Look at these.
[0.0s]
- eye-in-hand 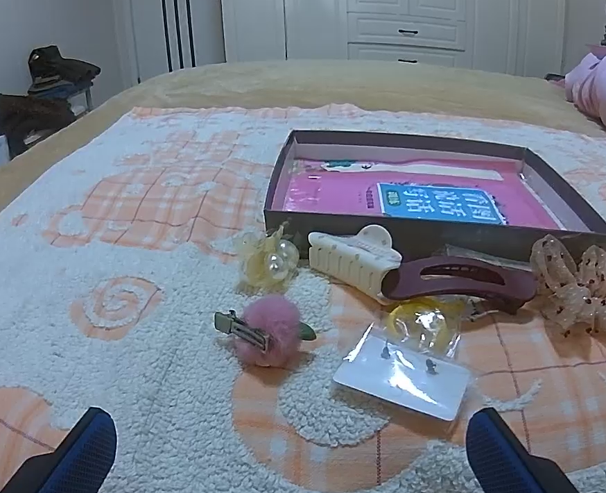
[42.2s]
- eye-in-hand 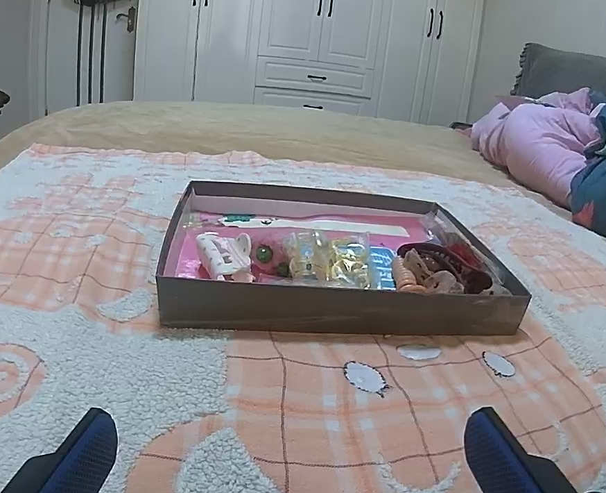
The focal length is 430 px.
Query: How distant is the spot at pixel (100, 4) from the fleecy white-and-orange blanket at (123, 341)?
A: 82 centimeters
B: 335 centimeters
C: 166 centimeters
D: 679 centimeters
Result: B
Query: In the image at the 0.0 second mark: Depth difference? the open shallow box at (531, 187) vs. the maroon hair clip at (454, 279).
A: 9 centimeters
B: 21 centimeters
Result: B
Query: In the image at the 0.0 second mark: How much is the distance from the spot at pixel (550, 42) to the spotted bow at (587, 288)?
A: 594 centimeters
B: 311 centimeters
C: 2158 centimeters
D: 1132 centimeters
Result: B
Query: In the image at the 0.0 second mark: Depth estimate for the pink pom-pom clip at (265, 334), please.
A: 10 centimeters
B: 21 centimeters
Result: B
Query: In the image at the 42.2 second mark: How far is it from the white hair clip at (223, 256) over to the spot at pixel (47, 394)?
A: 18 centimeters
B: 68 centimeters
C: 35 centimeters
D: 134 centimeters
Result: A
